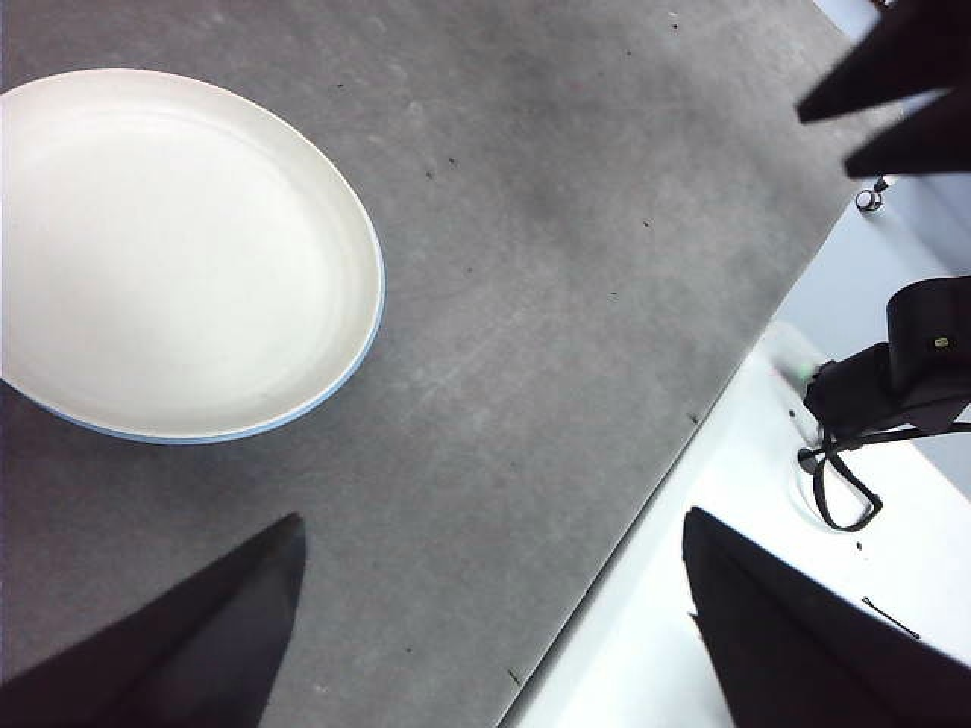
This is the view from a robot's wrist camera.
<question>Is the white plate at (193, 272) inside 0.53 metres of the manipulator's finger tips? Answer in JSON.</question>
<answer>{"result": true}</answer>
